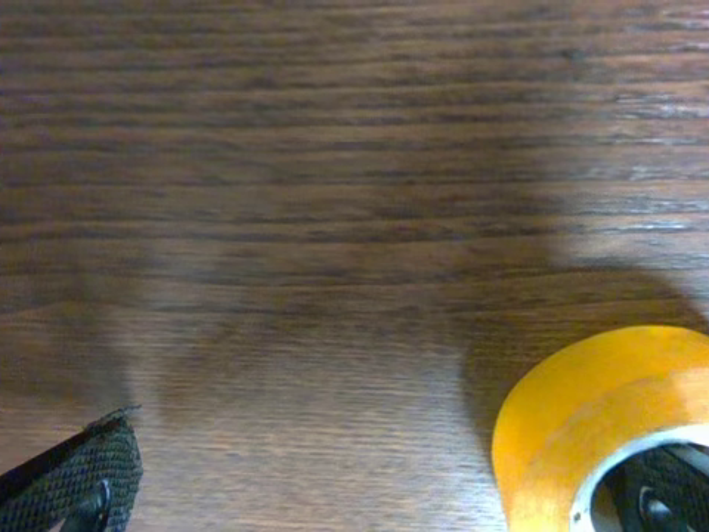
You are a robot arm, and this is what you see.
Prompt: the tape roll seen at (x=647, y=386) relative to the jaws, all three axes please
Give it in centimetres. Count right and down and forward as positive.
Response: (+4.3, -2.2, -1.1)

